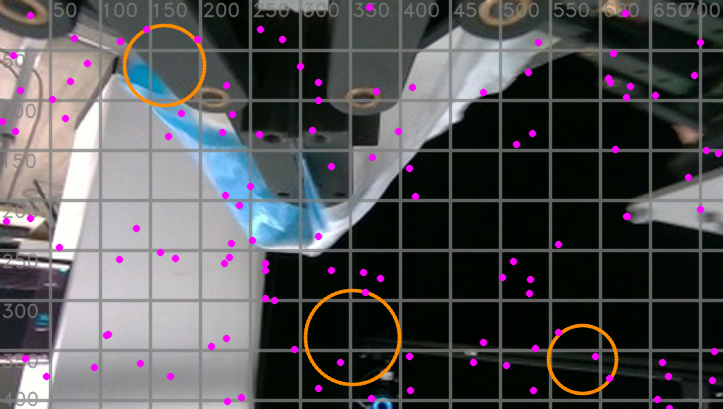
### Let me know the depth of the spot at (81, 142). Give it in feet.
6.7 ft.

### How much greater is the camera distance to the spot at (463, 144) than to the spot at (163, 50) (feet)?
4.9 ft.

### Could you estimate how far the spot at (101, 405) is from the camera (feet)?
5.0 ft.

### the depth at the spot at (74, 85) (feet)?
6.4 ft.

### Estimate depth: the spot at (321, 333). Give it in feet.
5.3 ft.

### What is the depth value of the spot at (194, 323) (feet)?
5.8 ft.

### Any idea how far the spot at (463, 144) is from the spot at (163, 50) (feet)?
5.1 ft.

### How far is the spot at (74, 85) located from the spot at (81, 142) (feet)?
0.9 ft.

